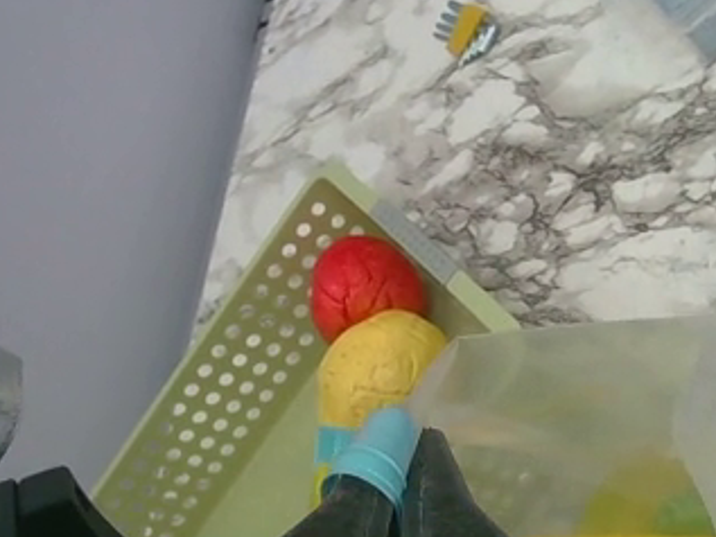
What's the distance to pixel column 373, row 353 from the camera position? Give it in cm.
approx. 44.3 cm
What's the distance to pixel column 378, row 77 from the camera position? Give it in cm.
approx. 65.9 cm
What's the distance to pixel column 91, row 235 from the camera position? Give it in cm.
approx. 72.4 cm
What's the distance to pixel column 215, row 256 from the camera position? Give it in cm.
approx. 72.3 cm
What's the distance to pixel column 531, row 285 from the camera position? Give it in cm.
approx. 47.7 cm
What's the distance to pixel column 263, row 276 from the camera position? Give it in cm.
approx. 52.8 cm
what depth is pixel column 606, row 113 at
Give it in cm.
approx. 48.8 cm
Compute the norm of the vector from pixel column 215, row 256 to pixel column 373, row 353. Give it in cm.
approx. 30.9 cm
